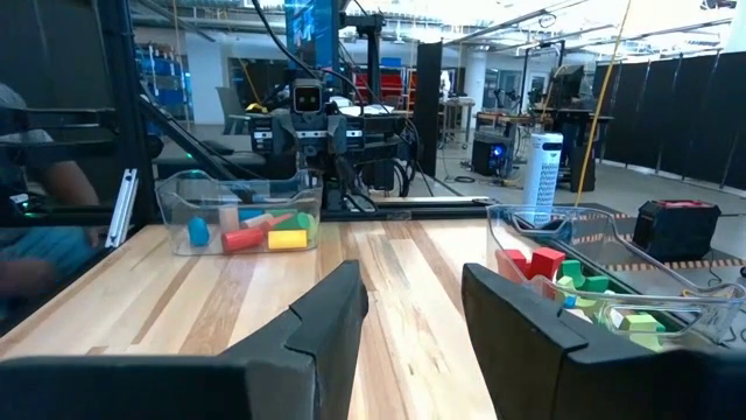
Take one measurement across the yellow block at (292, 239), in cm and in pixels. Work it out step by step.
Real span ~ 6.1 cm
Endpoints: (268, 239), (307, 239)
Span in the image = 307 - 268 = 39 px
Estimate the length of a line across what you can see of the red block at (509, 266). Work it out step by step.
Real span ~ 3.9 cm
Endpoints: (498, 266), (528, 266)
Span in the image = 528 - 498 = 30 px
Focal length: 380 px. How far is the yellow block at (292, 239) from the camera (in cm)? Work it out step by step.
Distance = focal length * real span / span in the image = 380 * 6.1 / 39 = 59.4 cm
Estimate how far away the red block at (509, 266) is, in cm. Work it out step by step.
Distance = focal length * real span / span in the image = 380 * 3.9 / 30 = 49.4 cm
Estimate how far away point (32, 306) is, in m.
0.44
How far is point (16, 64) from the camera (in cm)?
213.2
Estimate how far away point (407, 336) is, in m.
0.41
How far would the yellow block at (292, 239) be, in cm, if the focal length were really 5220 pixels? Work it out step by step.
Distance = focal length * real span / span in the image = 5220 * 6.1 / 39 = 816.5 cm
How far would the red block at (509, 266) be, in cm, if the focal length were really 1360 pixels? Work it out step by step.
Distance = focal length * real span / span in the image = 1360 * 3.9 / 30 = 176.8 cm
